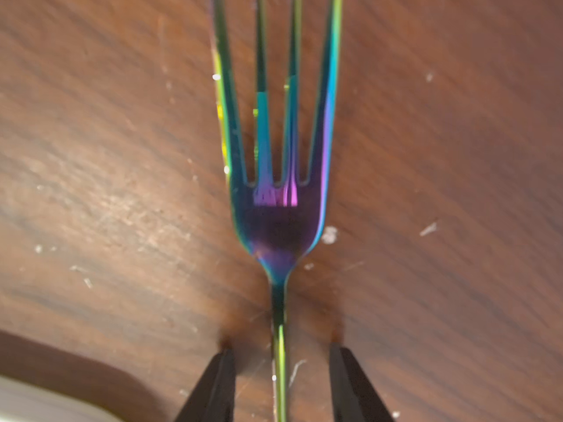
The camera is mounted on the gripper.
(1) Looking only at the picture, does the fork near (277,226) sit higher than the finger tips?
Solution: Yes.
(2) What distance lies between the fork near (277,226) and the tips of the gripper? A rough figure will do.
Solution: 5 cm.
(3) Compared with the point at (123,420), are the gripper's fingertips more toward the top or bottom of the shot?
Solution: Top.
